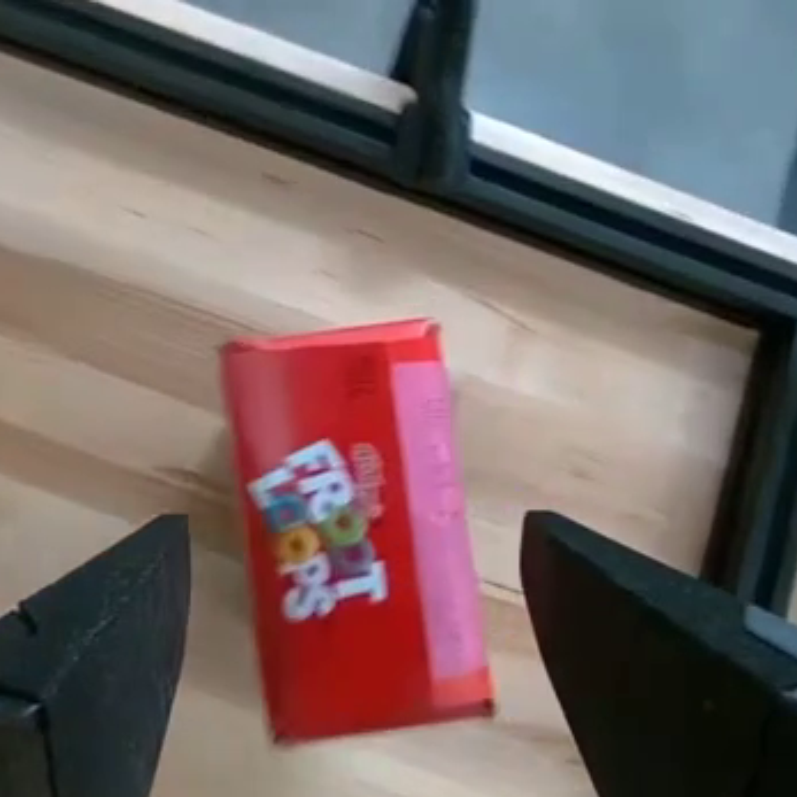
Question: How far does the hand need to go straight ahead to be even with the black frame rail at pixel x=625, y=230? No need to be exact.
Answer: 7 inches

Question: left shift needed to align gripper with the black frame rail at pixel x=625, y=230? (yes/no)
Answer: No

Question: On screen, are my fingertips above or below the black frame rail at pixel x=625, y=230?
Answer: Below

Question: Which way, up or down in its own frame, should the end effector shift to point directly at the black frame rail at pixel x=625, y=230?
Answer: Up

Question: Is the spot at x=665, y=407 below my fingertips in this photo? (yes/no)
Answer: No

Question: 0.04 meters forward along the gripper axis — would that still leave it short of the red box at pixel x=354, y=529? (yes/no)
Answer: No

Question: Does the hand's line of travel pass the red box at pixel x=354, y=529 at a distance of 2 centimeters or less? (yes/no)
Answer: Yes

